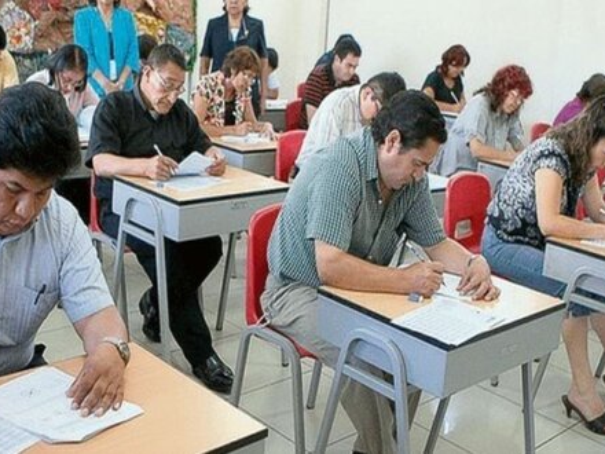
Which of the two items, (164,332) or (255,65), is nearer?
(164,332)

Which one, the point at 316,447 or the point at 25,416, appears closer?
the point at 25,416

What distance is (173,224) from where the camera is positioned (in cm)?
285

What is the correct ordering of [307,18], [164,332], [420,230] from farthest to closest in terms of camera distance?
1. [307,18]
2. [164,332]
3. [420,230]

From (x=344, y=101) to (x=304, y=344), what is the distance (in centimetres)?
197

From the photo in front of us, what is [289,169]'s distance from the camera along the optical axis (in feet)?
13.6

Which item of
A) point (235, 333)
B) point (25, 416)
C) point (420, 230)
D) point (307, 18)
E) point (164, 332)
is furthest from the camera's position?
point (307, 18)

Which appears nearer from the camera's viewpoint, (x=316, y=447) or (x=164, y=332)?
(x=316, y=447)

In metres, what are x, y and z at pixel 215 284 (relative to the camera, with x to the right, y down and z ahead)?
(-0.47, 0.31, 4.19)

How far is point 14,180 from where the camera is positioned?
139 cm

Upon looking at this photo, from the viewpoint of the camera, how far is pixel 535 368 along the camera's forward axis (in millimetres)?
3491

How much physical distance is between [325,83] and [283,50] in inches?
85.8

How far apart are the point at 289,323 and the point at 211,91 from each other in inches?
104

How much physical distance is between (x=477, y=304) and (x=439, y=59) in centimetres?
530

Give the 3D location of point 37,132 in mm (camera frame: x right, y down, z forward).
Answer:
(-460, -164, 1361)

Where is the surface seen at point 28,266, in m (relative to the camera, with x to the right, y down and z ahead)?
(-0.56, 0.08, 1.59)

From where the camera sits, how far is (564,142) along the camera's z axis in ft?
9.68

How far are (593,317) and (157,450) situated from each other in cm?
222

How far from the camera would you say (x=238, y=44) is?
6383 mm

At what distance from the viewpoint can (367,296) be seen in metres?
2.08

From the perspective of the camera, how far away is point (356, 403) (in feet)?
7.40

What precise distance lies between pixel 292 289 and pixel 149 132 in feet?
4.29

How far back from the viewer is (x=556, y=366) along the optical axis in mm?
3492
